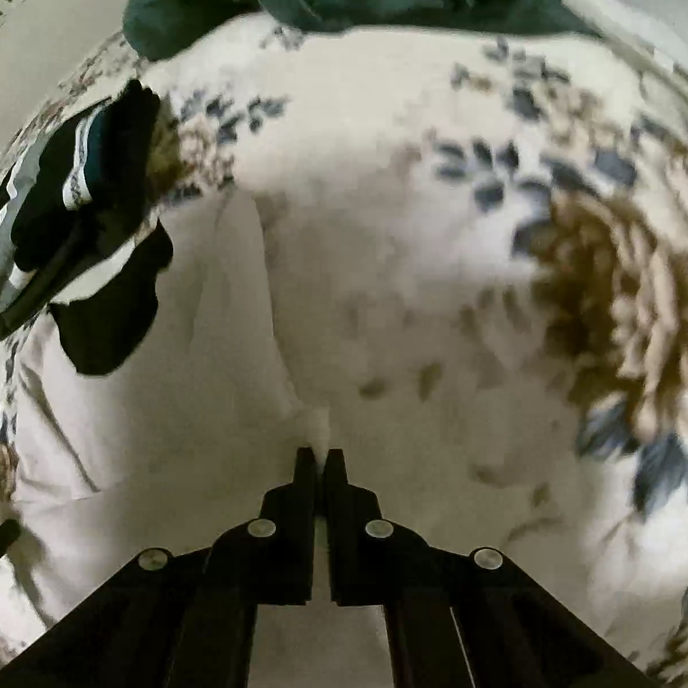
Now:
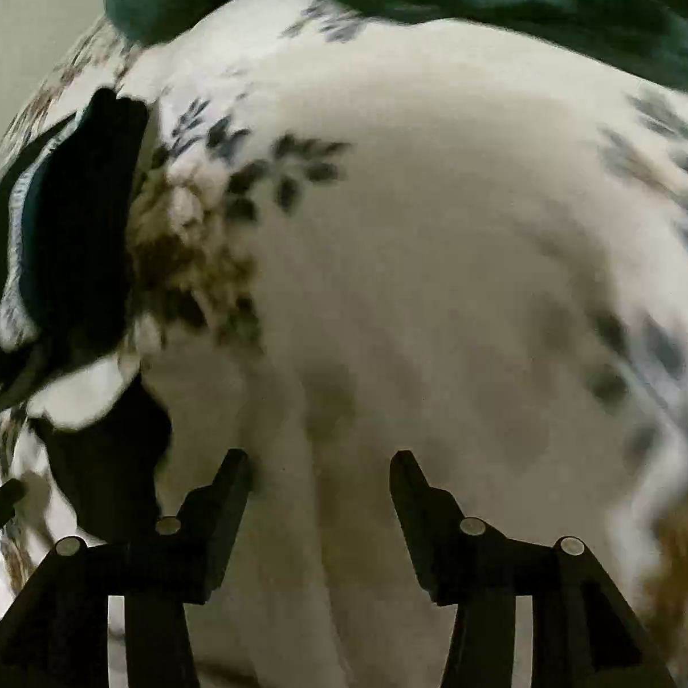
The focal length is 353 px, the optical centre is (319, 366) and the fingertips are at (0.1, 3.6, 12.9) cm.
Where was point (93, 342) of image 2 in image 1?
[119, 217]
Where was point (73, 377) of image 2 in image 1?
[93, 267]
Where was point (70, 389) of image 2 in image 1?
[90, 275]
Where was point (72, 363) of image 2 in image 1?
[96, 252]
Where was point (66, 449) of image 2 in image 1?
[76, 314]
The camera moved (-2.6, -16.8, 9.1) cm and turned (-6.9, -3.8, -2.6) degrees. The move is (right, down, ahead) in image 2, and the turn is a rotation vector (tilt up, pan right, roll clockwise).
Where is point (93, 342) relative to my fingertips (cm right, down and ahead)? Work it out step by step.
In image 1: (119, 217)
Lens distortion: too large to triangulate
Estimated depth ≈ 18.4 cm
Right of the camera ≈ -13.8 cm
Down from the camera ≈ -1.4 cm
From the fingertips = (right, down, depth) − fingertips = (-13.8, -1.4, 18.4) − (0.1, 3.6, 12.9) = (-13.9, -5.0, 5.5) cm
Is that point where the fingertips would close? no
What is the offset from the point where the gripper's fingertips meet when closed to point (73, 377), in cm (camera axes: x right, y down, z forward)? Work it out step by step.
In image 1: (93, 267)
Lens distortion: too large to triangulate
Estimated depth ≈ 20.2 cm
Right of the camera ≈ -17.2 cm
Down from the camera ≈ 0.8 cm
From the fingertips = (right, down, depth) − fingertips = (-17.2, 0.8, 20.2) − (0.1, 3.6, 12.9) = (-17.3, -2.8, 7.3) cm
Is that point where the fingertips would close? no
